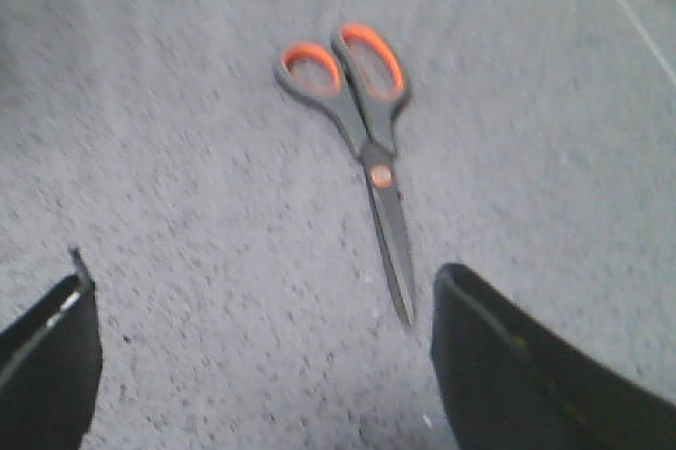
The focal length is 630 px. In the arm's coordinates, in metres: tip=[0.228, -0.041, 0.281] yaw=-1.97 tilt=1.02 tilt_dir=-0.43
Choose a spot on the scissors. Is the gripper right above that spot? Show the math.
Scissors: at (357, 142)
Where the gripper would land: below the picture
Error right in the picture ≈ 0.058 m
Error up in the picture ≈ 0.166 m
Picture right, in the arm's axes = (cos(yaw), sin(yaw)) = (cos(-1.97), sin(-1.97)) = (-0.389, -0.921)
Picture up, in the arm's axes = (-sin(yaw), cos(yaw)) = (0.921, -0.389)
Move = error right × picture right + error up × picture up = 0.058 × (-0.389, -0.921) + 0.166 × (0.921, -0.389) = (0.130, -0.118) m
Target = tip + move = (0.228, -0.041) + (0.130, -0.118) = (0.358, -0.159) m
Distance to move = √(0.130² + (-0.118)²) = 0.176 m
Lined up (within 0.02 m)? 0.176 ≥ 0.02, so no
